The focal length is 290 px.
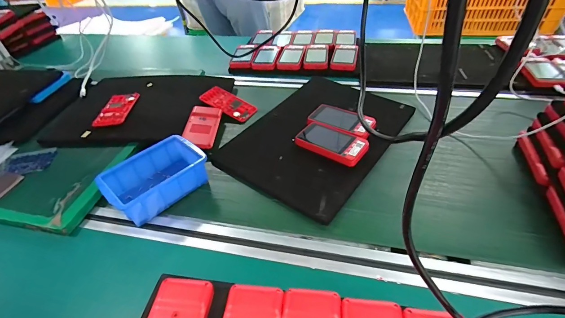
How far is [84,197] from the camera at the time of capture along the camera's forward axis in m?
0.469

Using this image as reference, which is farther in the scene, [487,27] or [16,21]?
[487,27]

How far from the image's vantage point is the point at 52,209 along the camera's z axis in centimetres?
45.2

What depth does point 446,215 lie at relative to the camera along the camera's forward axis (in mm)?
464

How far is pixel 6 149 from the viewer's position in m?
0.565

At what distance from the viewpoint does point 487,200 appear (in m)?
0.464

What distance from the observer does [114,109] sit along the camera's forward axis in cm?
62.8

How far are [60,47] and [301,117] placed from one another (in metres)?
1.088

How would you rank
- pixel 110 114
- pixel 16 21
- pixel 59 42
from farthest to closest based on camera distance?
pixel 59 42 → pixel 16 21 → pixel 110 114

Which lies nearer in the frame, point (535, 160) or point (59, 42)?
point (535, 160)

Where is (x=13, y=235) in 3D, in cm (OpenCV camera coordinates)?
(-42.9, 12.1, 46.7)

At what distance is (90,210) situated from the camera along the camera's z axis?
1.521 ft

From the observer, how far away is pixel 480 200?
1.525 ft

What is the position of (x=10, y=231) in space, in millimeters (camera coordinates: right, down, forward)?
(-434, 116, 467)

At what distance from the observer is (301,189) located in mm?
467

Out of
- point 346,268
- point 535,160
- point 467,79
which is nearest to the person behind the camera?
point 346,268

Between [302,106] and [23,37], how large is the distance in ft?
3.472

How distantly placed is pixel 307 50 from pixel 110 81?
53.1cm

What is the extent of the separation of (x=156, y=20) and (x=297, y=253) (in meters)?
2.445

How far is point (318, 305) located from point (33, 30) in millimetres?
1331

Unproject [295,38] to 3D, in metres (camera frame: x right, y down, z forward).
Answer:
(0.040, -0.366, 0.893)

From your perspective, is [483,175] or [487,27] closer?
[483,175]

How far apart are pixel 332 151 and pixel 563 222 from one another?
0.319 meters
